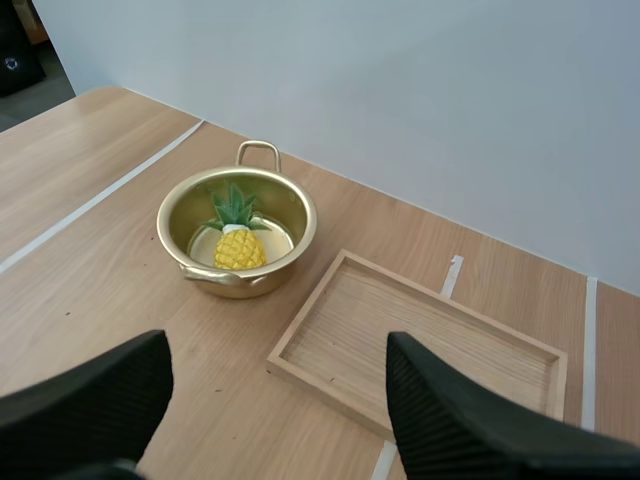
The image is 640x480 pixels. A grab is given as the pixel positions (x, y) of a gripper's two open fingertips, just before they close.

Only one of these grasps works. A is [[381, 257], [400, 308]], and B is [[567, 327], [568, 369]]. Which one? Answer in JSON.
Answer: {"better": "A", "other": "slips"}

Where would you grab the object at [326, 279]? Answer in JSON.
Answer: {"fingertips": [[412, 307], [425, 284]]}

